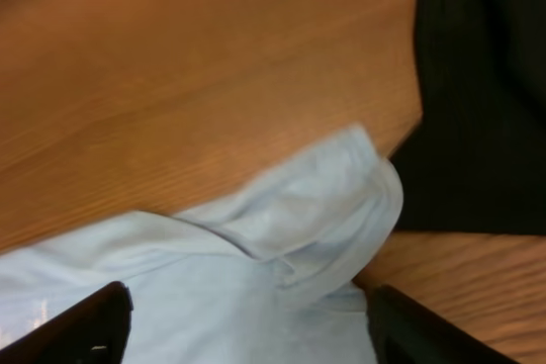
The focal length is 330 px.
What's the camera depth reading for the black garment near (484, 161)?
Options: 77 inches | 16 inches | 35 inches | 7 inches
7 inches
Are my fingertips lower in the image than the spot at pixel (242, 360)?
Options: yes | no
no
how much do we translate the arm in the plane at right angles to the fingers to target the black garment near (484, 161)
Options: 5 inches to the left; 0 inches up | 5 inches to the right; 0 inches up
5 inches to the right; 0 inches up
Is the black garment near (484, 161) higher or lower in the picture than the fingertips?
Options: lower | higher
higher
